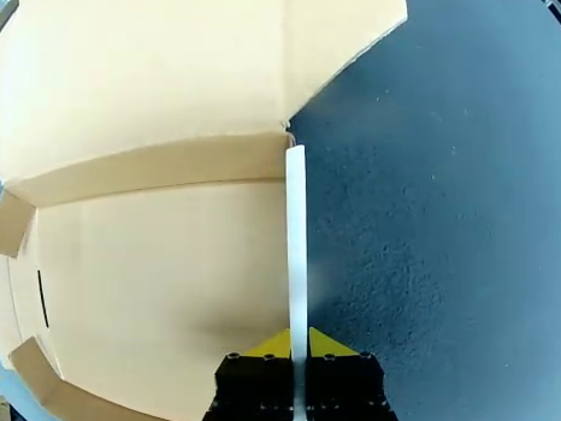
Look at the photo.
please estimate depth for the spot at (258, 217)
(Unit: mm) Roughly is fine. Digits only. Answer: 110
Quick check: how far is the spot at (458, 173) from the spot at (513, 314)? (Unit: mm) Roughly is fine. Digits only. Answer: 95
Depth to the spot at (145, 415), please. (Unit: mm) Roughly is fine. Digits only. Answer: 104
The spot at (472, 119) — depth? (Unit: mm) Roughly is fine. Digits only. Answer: 109
